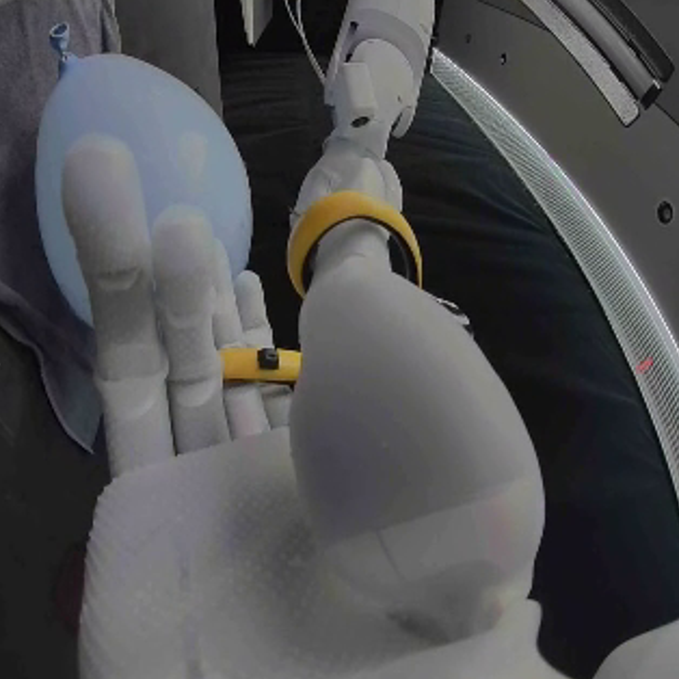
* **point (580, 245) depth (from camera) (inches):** 46.0
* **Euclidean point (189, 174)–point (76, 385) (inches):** 7.9
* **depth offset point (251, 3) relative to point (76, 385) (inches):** 32.4
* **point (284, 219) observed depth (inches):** 41.8
